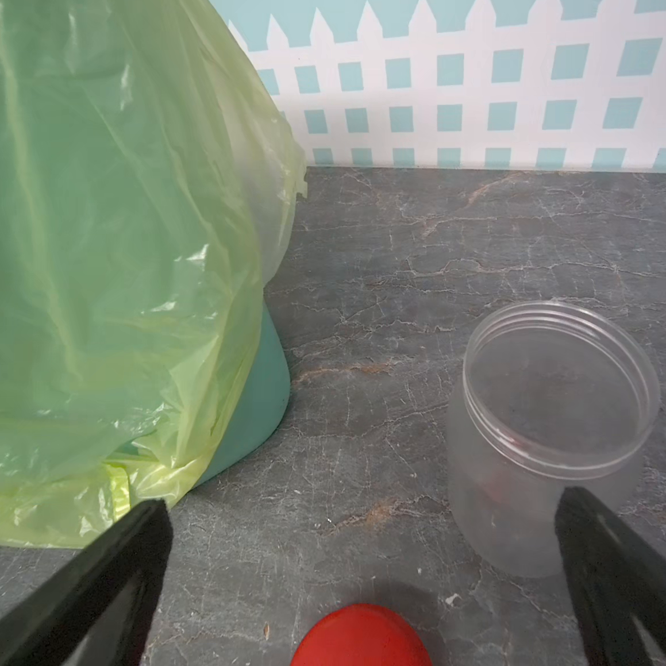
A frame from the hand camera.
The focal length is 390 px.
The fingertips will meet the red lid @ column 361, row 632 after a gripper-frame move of zero centimetres to the right, eleven centimetres down and three centimetres forward.
